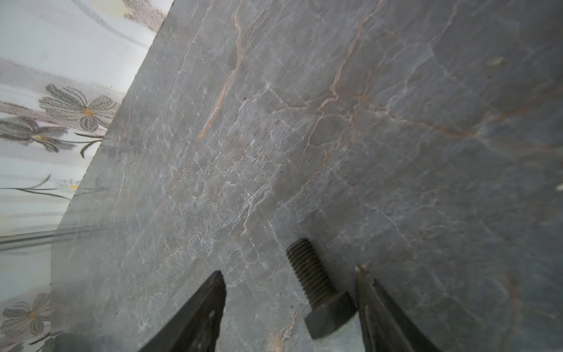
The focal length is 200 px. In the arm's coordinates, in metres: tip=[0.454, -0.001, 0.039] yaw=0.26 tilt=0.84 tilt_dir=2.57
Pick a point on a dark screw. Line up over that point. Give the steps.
Dark screw: at (333, 307)
Going straight down, the gripper lands at: (306, 270)
Offset right in the image ~ 0.017 m
Offset up in the image ~ -0.012 m
Image right, in the arm's axes = (cos(yaw), sin(yaw)) = (cos(0.26), sin(0.26)) = (0.966, 0.257)
Image up, in the arm's axes = (-sin(yaw), cos(yaw)) = (-0.257, 0.966)
Move = offset right * image right + offset up * image up = 0.017 * (0.966, 0.257) + (-0.012) * (-0.257, 0.966) = (0.020, -0.007) m
New position = tip + move = (0.454, -0.001) + (0.020, -0.007) = (0.474, -0.008) m
Length of the move = sqrt(0.020**2 + (-0.007)**2) = 0.021 m
Already lined up (within 0.02 m)? 0.021 >= 0.02, so no
